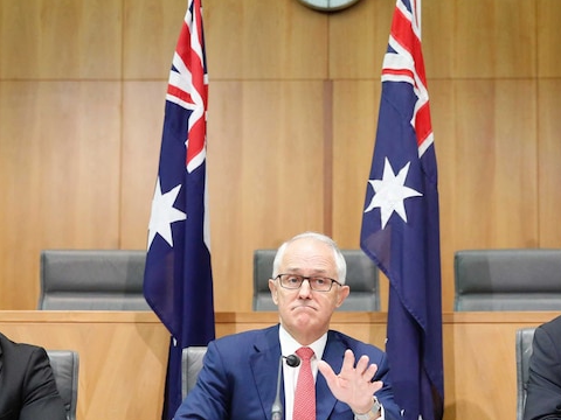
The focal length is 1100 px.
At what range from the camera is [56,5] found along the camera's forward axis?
6869 millimetres

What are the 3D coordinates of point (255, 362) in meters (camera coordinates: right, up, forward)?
(-0.07, -0.42, 3.05)

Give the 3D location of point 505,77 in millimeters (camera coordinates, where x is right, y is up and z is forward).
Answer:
(1378, 813, 6709)

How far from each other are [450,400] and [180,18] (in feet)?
11.6

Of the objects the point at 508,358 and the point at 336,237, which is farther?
the point at 336,237

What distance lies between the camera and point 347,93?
6.74 metres

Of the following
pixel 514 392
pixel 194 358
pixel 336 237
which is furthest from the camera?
pixel 336 237

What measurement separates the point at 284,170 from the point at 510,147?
1387 millimetres

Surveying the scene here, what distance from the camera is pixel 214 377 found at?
3030mm

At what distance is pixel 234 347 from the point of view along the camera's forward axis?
10.1 feet

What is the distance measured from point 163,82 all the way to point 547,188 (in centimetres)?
244

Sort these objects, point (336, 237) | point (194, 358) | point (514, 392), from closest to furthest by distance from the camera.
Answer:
point (194, 358), point (514, 392), point (336, 237)

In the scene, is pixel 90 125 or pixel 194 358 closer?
pixel 194 358

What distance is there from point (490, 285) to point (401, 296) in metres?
0.92

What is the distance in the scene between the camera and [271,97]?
6789mm

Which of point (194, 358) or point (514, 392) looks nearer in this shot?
point (194, 358)

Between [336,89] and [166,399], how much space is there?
10.5 feet

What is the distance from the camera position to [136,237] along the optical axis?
6723 mm

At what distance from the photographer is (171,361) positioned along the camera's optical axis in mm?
4108

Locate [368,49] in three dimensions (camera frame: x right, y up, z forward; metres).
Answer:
(0.54, 0.98, 6.73)

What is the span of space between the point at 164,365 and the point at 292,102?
9.77 feet

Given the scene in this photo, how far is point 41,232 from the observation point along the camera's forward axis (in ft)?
22.3

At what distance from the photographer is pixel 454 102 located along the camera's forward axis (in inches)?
265
